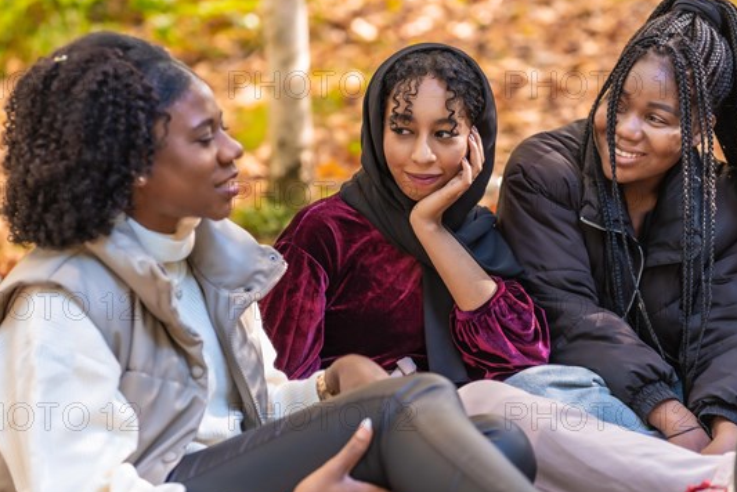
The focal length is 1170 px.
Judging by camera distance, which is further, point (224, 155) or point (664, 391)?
point (664, 391)

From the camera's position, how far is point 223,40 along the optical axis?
756cm

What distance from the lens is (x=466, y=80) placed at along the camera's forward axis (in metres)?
3.43

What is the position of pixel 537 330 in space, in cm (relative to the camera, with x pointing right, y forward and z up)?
(50, 350, -25)

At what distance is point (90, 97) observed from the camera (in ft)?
8.39

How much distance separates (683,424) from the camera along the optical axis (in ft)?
10.8

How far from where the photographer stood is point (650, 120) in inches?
139

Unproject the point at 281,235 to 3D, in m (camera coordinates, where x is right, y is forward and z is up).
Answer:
(-0.27, 3.64, 0.03)

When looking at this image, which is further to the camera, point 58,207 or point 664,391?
point 664,391

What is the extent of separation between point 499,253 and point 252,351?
0.96 meters

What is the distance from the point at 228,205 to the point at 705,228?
159 centimetres

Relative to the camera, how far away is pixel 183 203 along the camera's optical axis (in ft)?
9.01

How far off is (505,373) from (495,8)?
4.79 meters

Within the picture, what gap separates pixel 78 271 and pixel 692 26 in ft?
6.80

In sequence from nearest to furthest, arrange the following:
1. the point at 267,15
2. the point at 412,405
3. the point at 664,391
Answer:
the point at 412,405
the point at 664,391
the point at 267,15

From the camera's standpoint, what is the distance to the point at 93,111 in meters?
2.56

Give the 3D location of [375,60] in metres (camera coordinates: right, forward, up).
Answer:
(0.04, 7.21, 1.15)

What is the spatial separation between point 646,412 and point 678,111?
2.98ft

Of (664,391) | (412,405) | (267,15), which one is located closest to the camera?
(412,405)

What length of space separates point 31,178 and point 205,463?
0.76 m

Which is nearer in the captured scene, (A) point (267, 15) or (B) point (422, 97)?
(B) point (422, 97)

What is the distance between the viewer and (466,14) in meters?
7.72

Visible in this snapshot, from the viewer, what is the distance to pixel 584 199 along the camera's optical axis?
143 inches
